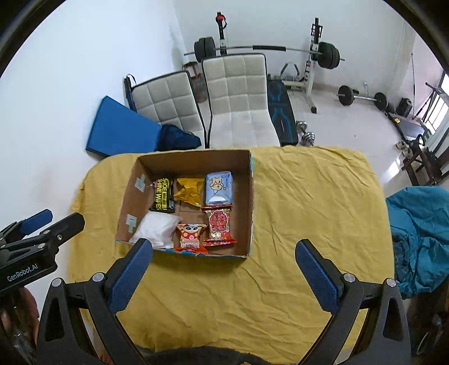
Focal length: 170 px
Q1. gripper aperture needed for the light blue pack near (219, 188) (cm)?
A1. 7.0 centimetres.

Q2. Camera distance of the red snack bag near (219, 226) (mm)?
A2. 404 millimetres.

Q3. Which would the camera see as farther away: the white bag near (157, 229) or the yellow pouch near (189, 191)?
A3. The yellow pouch.

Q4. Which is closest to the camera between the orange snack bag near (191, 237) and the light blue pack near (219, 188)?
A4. The orange snack bag.

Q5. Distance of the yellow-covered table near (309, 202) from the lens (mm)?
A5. 435 millimetres.

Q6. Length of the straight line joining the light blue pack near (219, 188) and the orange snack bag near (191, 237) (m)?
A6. 0.143 metres.

